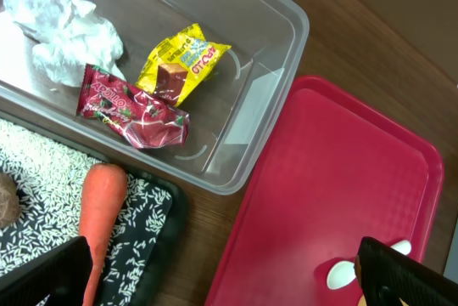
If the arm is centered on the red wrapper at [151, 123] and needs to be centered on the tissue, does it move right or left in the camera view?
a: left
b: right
a: left

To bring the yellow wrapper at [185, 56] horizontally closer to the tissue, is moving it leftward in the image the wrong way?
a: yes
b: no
b: no

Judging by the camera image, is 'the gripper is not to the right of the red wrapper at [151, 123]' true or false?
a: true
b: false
b: false

